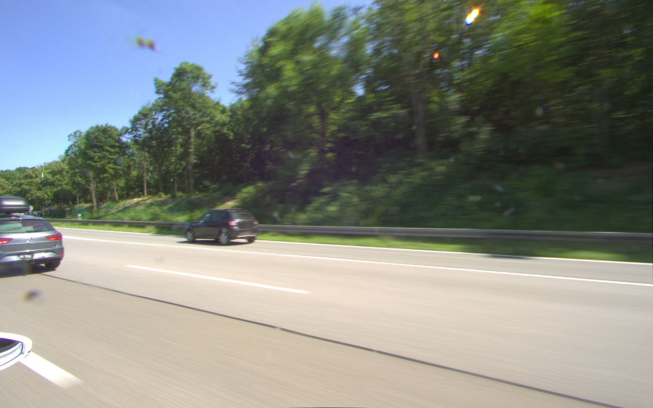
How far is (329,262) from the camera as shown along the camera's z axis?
10084 millimetres

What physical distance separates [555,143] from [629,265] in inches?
389

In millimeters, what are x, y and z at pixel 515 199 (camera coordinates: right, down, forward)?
(8799, -475, 15605)

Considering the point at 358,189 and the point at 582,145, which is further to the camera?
the point at 358,189

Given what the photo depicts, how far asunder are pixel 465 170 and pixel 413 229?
18.4 feet

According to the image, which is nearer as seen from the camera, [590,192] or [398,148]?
[590,192]

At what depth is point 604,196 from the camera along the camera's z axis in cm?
1418

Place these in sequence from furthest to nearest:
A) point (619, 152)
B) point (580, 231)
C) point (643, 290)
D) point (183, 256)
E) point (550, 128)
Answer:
point (550, 128) → point (619, 152) → point (580, 231) → point (183, 256) → point (643, 290)

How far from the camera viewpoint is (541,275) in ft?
26.2

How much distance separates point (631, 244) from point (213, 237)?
1529 centimetres

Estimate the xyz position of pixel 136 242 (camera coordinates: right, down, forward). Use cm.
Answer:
(-987, 163, 1731)

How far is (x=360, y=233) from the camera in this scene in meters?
14.9

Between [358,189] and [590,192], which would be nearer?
[590,192]

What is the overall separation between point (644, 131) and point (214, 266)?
21721 mm

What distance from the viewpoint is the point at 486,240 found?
39.7 ft

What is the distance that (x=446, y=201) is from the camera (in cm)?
1755

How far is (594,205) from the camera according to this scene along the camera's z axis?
46.8ft

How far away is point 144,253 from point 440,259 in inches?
426

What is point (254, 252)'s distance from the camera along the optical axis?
42.3ft

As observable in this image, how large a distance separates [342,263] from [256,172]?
5289cm

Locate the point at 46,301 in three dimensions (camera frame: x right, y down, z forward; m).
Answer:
(-5.01, 1.56, 5.96)

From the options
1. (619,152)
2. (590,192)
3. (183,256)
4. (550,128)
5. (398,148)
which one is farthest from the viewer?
(398,148)

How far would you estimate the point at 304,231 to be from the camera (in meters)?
16.7
